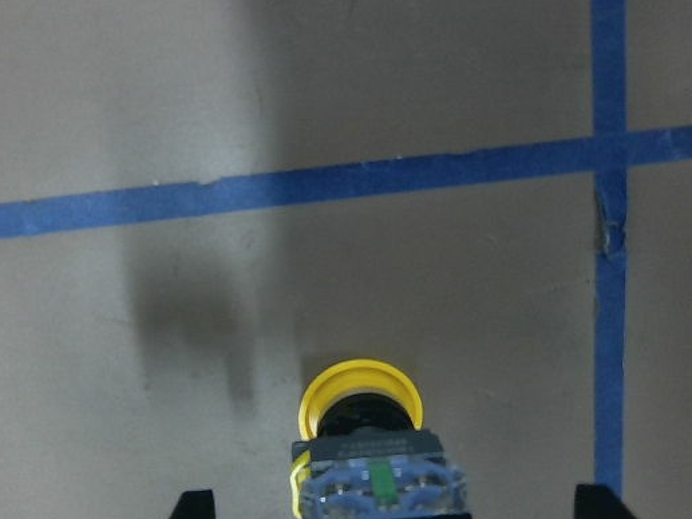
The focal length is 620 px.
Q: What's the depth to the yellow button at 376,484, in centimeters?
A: 13.8cm.
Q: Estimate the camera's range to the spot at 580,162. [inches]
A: 7.3in.
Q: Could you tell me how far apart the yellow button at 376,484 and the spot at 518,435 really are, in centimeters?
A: 8.5cm.
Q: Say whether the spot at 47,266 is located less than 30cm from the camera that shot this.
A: Yes.
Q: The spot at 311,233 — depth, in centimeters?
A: 18.5cm.
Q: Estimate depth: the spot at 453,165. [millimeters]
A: 183mm.
